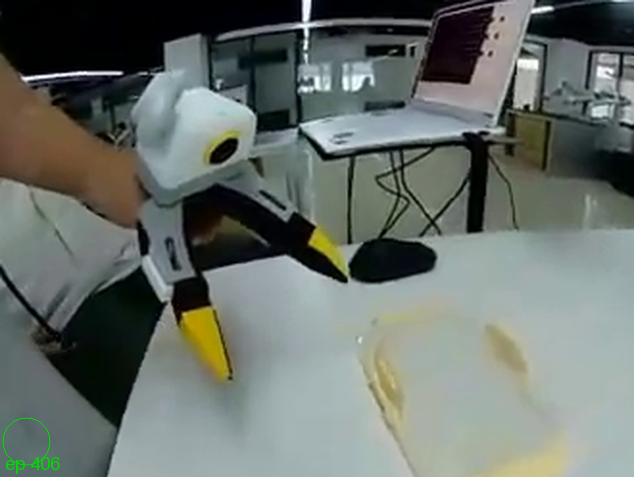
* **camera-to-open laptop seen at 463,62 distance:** 61.8 centimetres
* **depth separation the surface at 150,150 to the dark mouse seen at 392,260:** 19.4 centimetres
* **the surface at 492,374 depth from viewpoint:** 27.9 centimetres
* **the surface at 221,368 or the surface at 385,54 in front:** the surface at 221,368
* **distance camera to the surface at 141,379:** 33.6 centimetres
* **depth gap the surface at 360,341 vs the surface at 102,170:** 5.4 centimetres
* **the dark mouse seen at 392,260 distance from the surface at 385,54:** 544.1 centimetres
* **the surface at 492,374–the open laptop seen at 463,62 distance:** 54.5 centimetres
